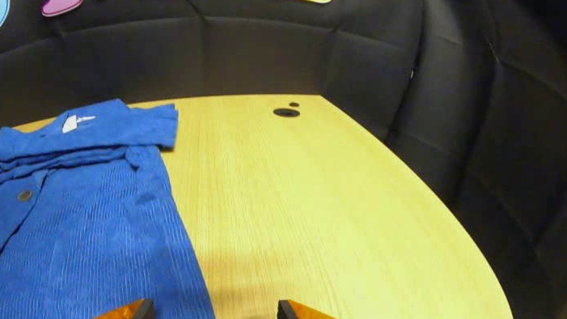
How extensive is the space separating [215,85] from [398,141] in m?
0.58

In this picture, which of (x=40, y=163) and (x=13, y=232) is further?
(x=40, y=163)

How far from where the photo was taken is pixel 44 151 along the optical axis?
26.4 cm

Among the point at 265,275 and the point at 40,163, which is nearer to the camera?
the point at 265,275

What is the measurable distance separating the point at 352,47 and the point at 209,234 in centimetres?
63.8

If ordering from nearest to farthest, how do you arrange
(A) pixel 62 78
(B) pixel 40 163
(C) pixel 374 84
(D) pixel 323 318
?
(D) pixel 323 318 < (B) pixel 40 163 < (A) pixel 62 78 < (C) pixel 374 84

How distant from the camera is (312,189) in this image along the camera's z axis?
12.06 inches

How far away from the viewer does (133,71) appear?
0.50 m

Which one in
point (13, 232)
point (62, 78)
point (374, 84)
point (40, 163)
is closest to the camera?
point (13, 232)

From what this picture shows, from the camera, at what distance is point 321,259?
0.21m

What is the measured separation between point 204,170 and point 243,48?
0.39 m

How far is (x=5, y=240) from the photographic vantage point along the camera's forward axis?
136mm

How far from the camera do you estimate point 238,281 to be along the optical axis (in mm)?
182

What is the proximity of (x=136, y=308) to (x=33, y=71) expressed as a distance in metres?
0.69

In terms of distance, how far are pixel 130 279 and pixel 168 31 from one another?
553mm

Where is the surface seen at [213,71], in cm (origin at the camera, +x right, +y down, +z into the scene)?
(-15.2, -24.4, 57.6)

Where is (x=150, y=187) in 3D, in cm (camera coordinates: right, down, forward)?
(-14.6, 3.3, 25.8)

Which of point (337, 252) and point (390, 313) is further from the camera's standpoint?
point (337, 252)

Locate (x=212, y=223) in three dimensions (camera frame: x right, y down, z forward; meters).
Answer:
(-0.068, 0.071, 0.236)

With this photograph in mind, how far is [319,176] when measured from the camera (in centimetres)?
33.1

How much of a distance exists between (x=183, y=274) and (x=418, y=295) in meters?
0.21

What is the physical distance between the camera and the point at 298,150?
39.0 centimetres

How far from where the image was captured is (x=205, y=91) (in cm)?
60.5
